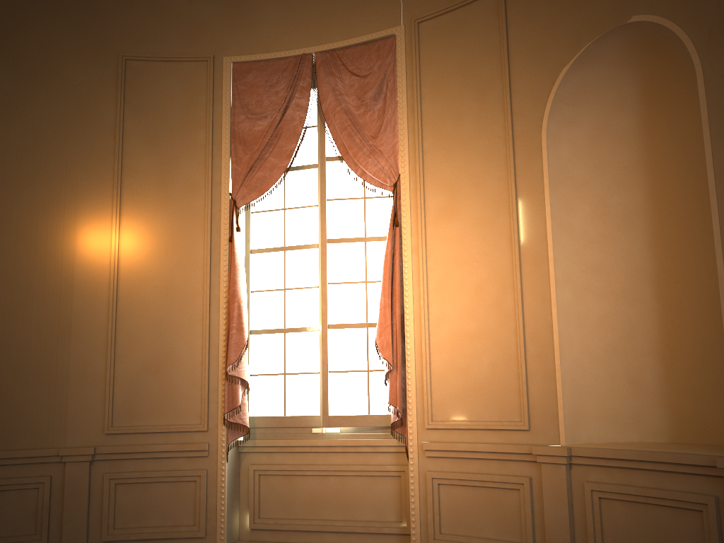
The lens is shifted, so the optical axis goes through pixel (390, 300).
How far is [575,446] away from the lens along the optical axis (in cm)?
342

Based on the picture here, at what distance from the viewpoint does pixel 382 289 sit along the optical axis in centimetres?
415

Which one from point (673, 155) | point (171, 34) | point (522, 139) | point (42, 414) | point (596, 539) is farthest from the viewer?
point (171, 34)

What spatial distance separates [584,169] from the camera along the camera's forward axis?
379 centimetres

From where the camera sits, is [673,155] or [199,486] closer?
[673,155]

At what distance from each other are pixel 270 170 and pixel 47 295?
1.78 m

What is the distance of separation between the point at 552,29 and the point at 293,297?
2.51 metres

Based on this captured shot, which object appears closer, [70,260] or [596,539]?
[596,539]

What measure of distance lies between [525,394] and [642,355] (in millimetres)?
701

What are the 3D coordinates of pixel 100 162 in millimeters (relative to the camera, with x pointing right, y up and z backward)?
(-2126, 1007, -4593)

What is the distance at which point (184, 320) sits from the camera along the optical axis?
450 cm

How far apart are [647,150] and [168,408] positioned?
140 inches

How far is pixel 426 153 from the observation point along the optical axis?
422cm

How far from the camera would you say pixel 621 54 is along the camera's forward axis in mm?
3595

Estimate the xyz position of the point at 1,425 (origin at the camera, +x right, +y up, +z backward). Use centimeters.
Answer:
(-259, -83, -417)

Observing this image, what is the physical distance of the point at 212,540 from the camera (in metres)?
4.28

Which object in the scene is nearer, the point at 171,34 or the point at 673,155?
the point at 673,155

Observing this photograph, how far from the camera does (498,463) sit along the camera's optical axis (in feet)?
12.2

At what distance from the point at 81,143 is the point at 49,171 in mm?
300

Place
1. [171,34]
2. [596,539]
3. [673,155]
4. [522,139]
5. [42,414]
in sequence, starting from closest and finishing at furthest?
1. [596,539]
2. [673,155]
3. [522,139]
4. [42,414]
5. [171,34]

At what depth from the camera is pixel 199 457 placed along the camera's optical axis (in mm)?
4363

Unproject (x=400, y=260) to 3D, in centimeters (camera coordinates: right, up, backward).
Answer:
(7, 27, -429)

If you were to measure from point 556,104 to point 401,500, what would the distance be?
274 centimetres
